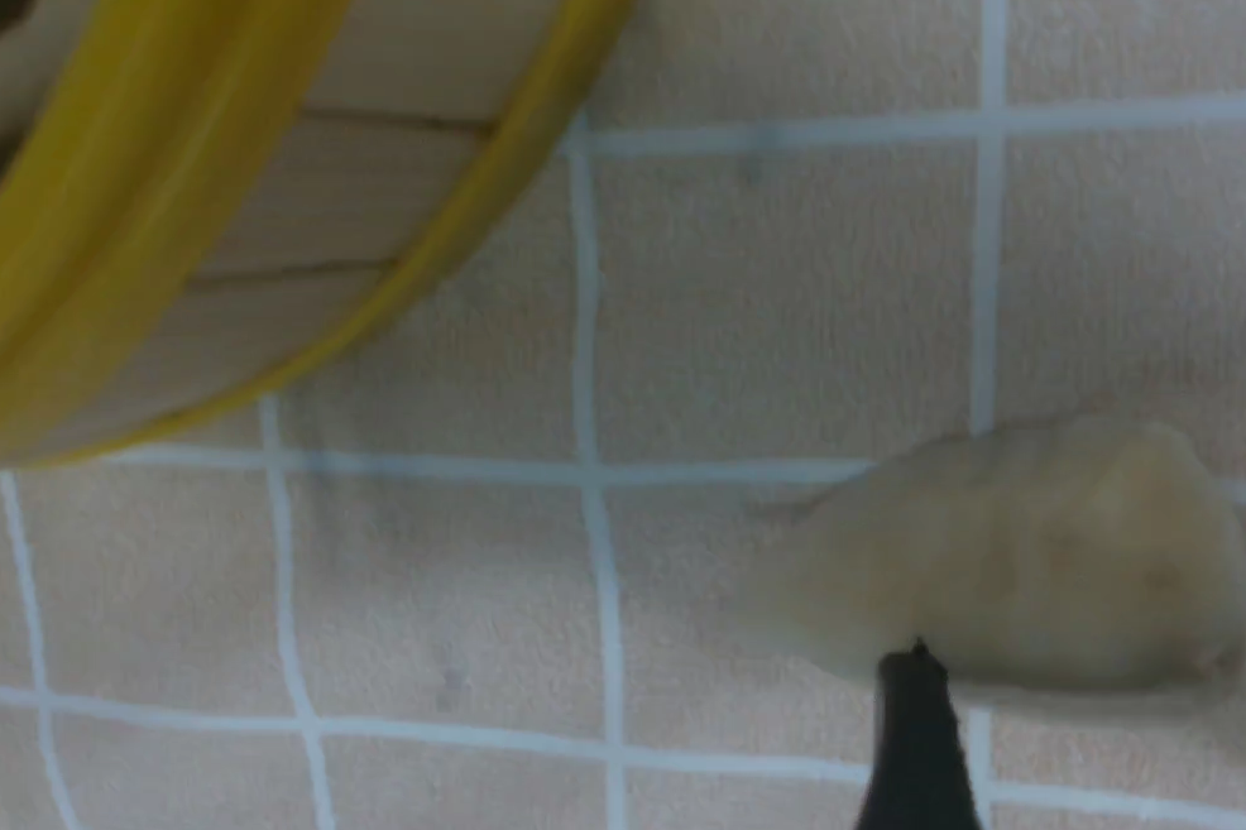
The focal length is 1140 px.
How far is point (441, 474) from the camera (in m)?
0.16
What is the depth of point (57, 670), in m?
0.18
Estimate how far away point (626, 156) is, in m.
0.14
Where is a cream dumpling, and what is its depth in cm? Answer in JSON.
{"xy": [1015, 559], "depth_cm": 13.2}
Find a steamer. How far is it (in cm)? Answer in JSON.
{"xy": [295, 225], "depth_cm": 10.7}
